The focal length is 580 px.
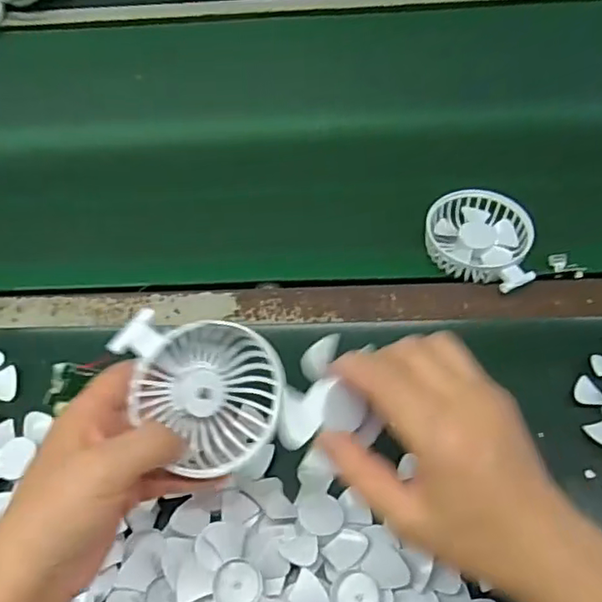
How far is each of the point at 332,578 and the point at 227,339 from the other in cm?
17.5

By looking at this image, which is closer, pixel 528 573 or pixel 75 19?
pixel 528 573

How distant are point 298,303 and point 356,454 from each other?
0.785ft

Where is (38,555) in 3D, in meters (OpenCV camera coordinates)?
(-0.123, 0.119, 0.272)

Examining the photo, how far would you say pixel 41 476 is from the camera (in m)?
0.28

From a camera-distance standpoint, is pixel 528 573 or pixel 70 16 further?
pixel 70 16

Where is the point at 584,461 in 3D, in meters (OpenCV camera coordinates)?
(0.214, 0.121, 0.439)

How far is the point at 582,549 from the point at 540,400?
203 millimetres

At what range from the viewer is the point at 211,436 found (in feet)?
1.22

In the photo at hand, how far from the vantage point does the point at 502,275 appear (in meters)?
0.50

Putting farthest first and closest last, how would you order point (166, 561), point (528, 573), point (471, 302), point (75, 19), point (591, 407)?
1. point (75, 19)
2. point (471, 302)
3. point (591, 407)
4. point (166, 561)
5. point (528, 573)

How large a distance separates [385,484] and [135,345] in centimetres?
15.3

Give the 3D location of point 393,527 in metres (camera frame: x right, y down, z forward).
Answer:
(0.045, 0.110, 0.282)

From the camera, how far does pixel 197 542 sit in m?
0.39

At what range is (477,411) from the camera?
0.27m

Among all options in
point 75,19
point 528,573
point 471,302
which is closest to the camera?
point 528,573

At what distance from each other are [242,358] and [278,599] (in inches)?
6.28

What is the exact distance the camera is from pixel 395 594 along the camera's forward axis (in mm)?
380

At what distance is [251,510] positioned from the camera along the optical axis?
414 mm

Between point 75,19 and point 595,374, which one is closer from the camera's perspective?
point 595,374

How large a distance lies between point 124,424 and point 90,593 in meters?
0.16

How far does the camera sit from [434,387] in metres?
0.28

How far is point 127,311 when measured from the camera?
52.9cm
